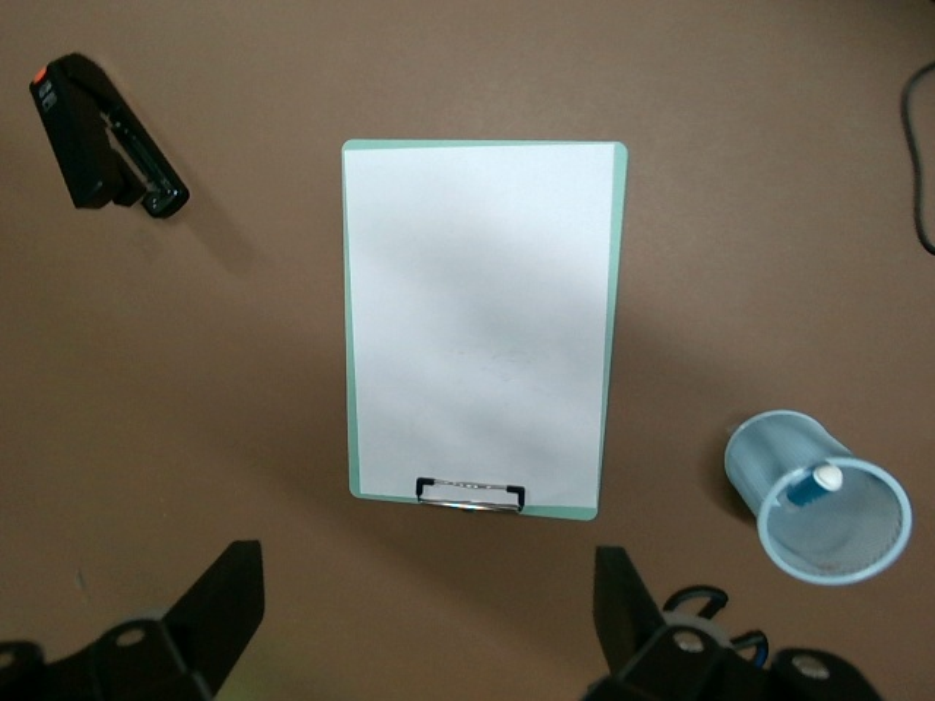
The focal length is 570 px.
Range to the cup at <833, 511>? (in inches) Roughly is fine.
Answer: ~16 inches.
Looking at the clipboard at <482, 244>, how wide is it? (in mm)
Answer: ~221 millimetres.
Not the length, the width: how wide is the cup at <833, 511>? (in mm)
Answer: ~85 millimetres.
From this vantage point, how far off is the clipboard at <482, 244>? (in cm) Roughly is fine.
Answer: ~45 centimetres.
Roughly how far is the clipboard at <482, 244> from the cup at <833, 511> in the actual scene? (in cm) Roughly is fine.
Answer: ~33 centimetres.
